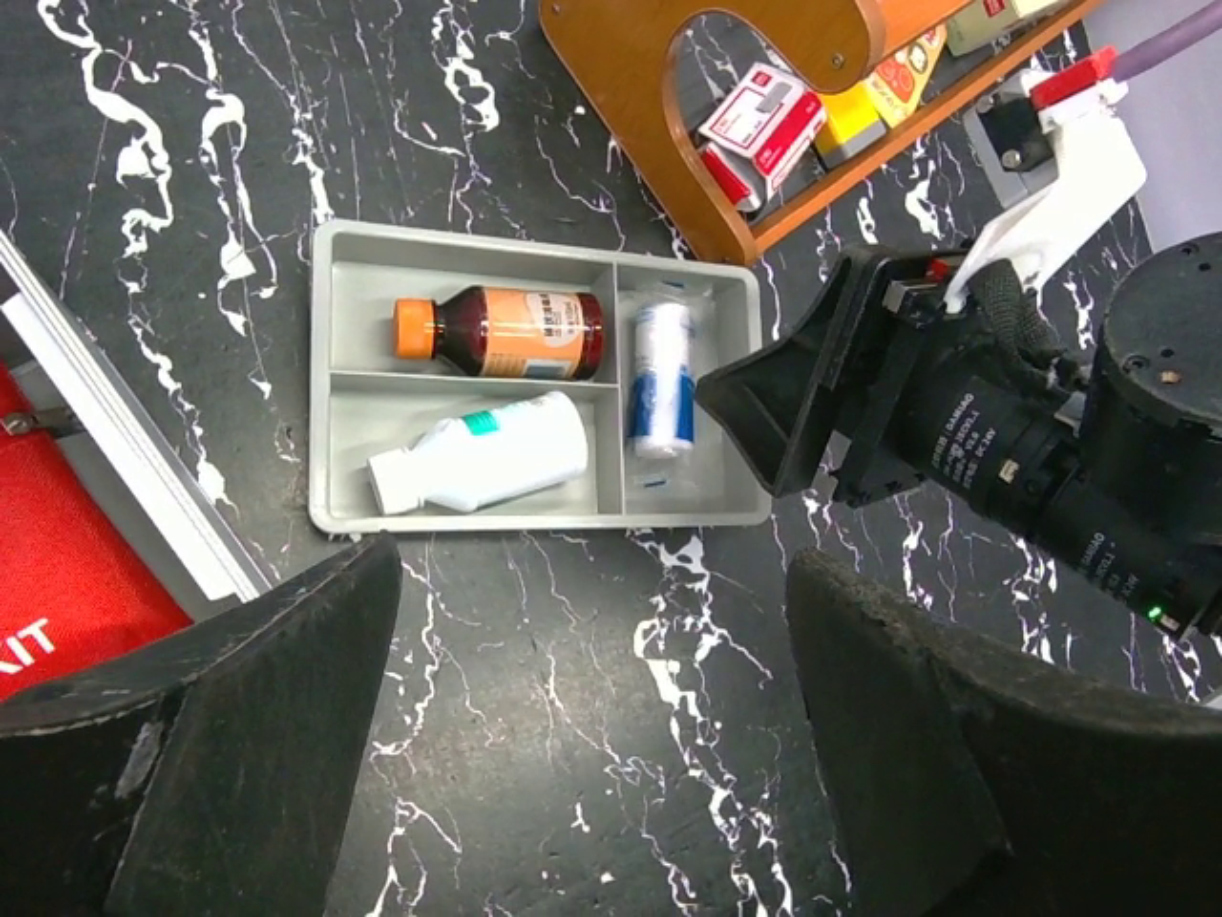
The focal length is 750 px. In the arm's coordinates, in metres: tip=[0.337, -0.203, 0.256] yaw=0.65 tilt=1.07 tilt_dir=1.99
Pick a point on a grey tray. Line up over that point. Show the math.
Grey tray: at (375, 402)
Going straight down, the gripper lands at: (407, 569)
Offset right in the picture ≈ -0.020 m
Offset up in the picture ≈ 0.082 m
Picture right, in the arm's axes = (cos(yaw), sin(yaw)) = (cos(0.65), sin(0.65)) = (0.796, 0.605)
Picture up, in the arm's axes = (-sin(yaw), cos(yaw)) = (-0.605, 0.796)
Move = offset right · picture right + offset up · picture up = -0.020 · (0.796, 0.605) + 0.082 · (-0.605, 0.796) = (-0.066, 0.053) m
Goal = tip + move = (0.337, -0.203) + (-0.066, 0.053) = (0.271, -0.150) m
Length of the move = √((-0.066)² + 0.053²) = 0.085 m
Lined up to begin with (within 0.02 m)? 0.085 ≥ 0.02, so no
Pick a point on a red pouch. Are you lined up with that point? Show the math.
Red pouch: at (83, 600)
Going straight down, the gripper lands at: (407, 569)
Offset right in the picture ≈ -0.128 m
Offset up in the picture ≈ -0.015 m
Picture right, in the arm's axes = (cos(yaw), sin(yaw)) = (cos(0.65), sin(0.65)) = (0.796, 0.605)
Picture up, in the arm's axes = (-sin(yaw), cos(yaw)) = (-0.605, 0.796)
Move = offset right · picture right + offset up · picture up = -0.128 · (0.796, 0.605) + (-0.015) · (-0.605, 0.796) = (-0.093, -0.089) m
Goal = tip + move = (0.337, -0.203) + (-0.093, -0.089) = (0.244, -0.292) m
Length of the move = √((-0.093)² + (-0.089)²) = 0.129 m
Lined up (within 0.02 m)? 0.129 ≥ 0.02, so no
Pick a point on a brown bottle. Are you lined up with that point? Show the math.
Brown bottle: at (493, 333)
Going straight down, the gripper lands at: (407, 569)
Offset right in the picture ≈ 0.028 m
Offset up in the picture ≈ 0.109 m
Picture right, in the arm's axes = (cos(yaw), sin(yaw)) = (cos(0.65), sin(0.65)) = (0.796, 0.605)
Picture up, in the arm's axes = (-sin(yaw), cos(yaw)) = (-0.605, 0.796)
Move = offset right · picture right + offset up · picture up = 0.028 · (0.796, 0.605) + 0.109 · (-0.605, 0.796) = (-0.044, 0.104) m
Goal = tip + move = (0.337, -0.203) + (-0.044, 0.104) = (0.293, -0.099) m
Length of the move = √((-0.044)² + 0.104²) = 0.113 m
Lined up (within 0.02 m)? 0.113 ≥ 0.02, so no
